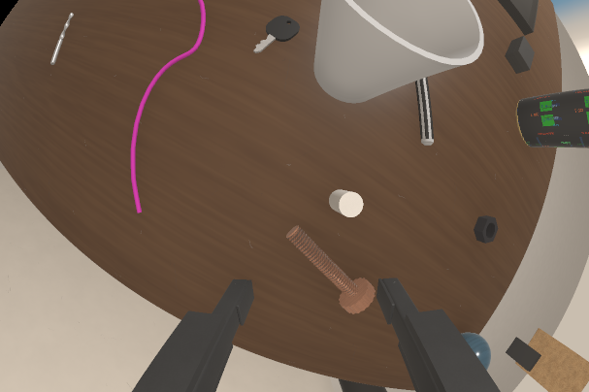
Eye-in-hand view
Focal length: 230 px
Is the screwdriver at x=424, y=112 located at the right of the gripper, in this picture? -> Yes.
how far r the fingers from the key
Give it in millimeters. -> 200
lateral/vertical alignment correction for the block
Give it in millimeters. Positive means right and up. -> [262, 251]
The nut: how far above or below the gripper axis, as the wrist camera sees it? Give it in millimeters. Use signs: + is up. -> 36
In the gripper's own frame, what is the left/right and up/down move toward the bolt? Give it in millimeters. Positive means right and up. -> [29, -6]
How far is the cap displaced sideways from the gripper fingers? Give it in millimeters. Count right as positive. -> 19
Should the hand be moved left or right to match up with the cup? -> right
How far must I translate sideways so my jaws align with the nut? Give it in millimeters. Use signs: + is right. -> 170
